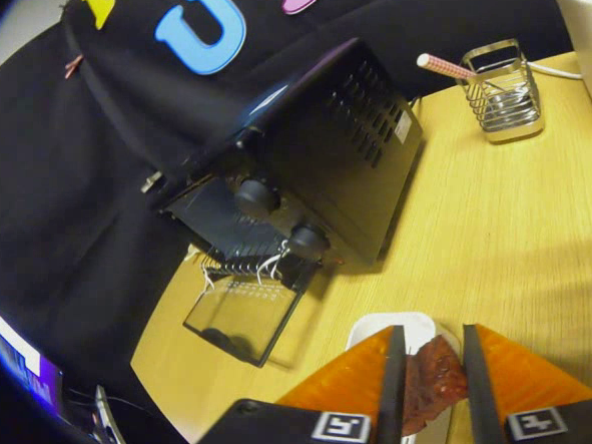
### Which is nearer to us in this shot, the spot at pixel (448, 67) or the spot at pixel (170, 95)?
The spot at pixel (448, 67)

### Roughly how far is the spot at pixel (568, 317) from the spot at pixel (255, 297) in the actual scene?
40.3 centimeters

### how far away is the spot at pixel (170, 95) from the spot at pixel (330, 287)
96.0 centimeters

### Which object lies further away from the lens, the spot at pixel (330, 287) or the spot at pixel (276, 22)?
The spot at pixel (276, 22)

